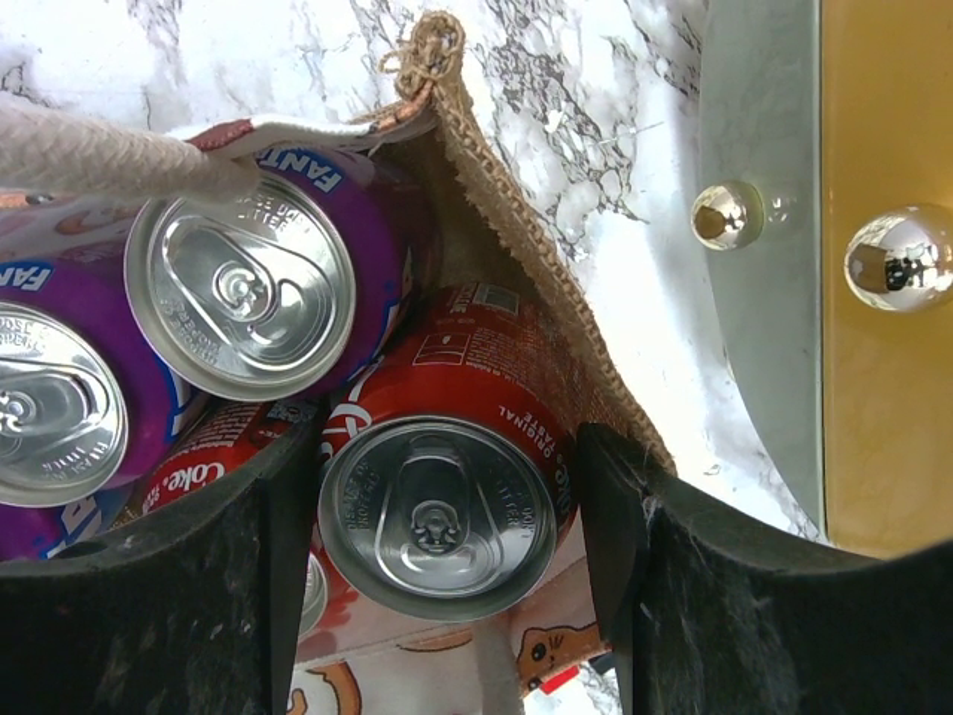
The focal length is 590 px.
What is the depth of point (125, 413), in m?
0.140
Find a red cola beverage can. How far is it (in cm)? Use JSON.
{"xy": [448, 505], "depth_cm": 12.4}
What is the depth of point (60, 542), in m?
0.170
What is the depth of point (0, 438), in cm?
14.1
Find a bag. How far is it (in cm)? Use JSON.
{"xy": [338, 663], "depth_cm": 16.1}
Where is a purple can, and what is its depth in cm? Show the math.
Position in the image: (265, 297)
Endpoints: (252, 197), (339, 385)
Span in pixels = √((339 - 252)² + (385 - 197)²) = 207 px
Physical span ≈ 4.6 cm
Distance = focal length · physical span / span in pixels = 590 · 4.6 / 207 = 13.1 cm
